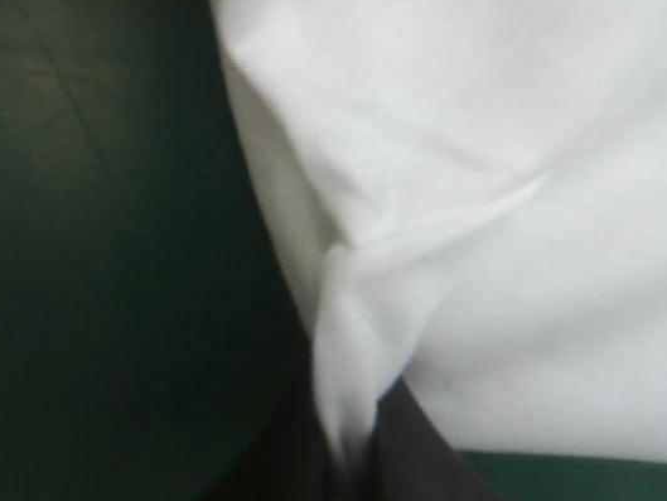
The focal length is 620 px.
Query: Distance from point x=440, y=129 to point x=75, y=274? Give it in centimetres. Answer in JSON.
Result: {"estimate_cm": 7}
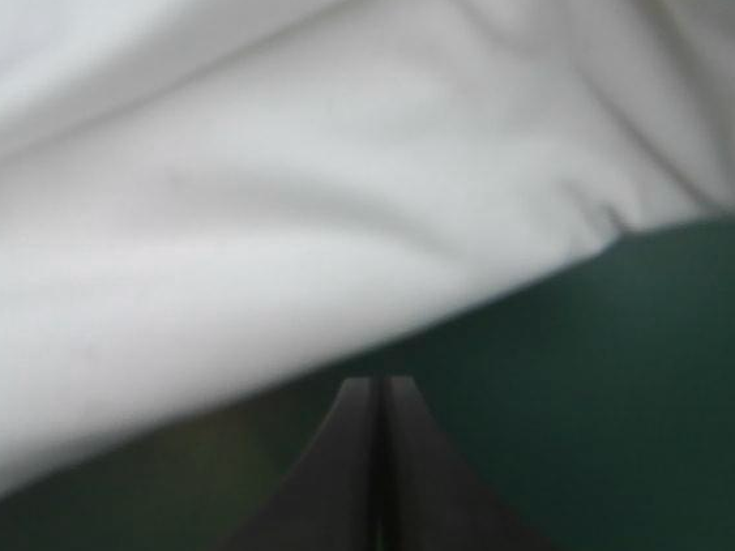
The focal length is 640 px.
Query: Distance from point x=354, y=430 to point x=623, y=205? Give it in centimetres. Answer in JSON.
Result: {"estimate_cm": 12}
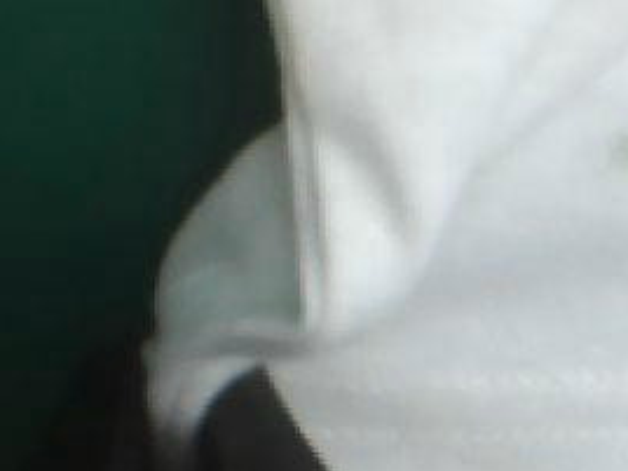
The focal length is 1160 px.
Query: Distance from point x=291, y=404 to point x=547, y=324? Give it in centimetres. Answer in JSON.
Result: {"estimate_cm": 3}
